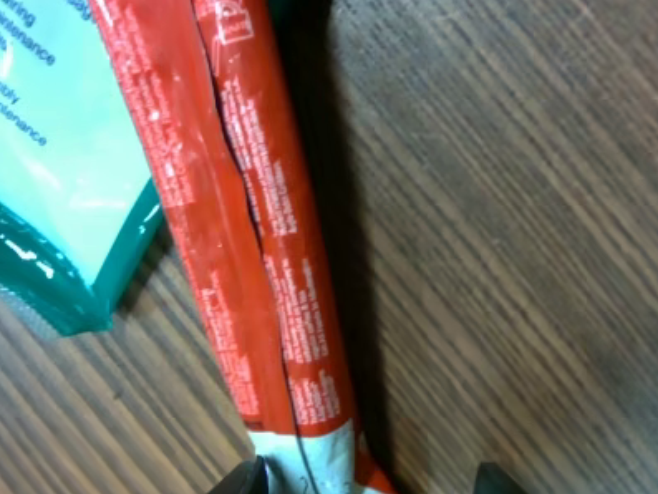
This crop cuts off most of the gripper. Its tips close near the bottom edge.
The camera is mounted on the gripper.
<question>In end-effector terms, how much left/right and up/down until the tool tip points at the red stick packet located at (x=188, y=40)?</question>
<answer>0.028 metres left; 0.072 metres up</answer>
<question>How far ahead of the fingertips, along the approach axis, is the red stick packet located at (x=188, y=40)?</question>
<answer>0.018 metres</answer>
